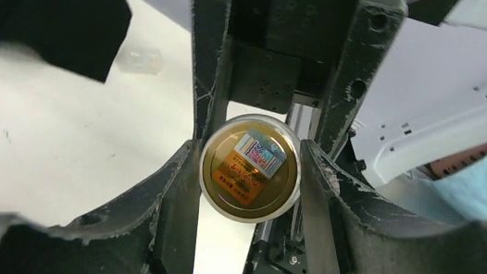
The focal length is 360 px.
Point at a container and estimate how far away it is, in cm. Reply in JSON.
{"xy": [249, 162], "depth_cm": 13.6}
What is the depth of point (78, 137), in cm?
42.7
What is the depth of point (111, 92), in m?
0.496
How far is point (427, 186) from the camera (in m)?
0.763
